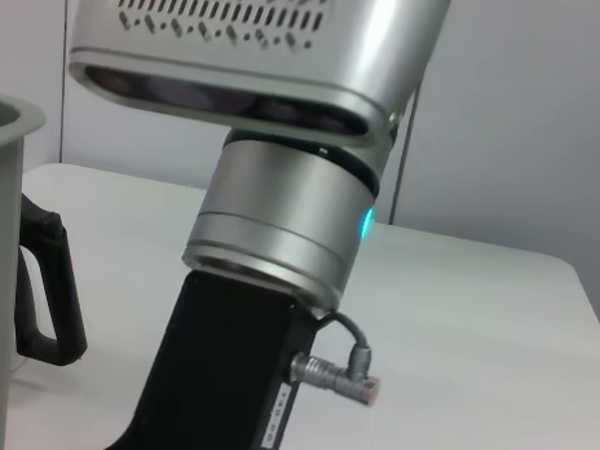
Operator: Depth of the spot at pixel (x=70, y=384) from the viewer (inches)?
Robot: 19 in
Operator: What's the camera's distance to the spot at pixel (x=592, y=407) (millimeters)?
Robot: 554 mm
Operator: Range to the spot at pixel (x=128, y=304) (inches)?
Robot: 23 in
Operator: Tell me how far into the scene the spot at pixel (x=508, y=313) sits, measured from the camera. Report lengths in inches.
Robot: 27 in
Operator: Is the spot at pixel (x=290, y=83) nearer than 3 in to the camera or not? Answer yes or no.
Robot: no
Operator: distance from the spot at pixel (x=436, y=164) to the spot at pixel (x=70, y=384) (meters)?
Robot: 0.49 m
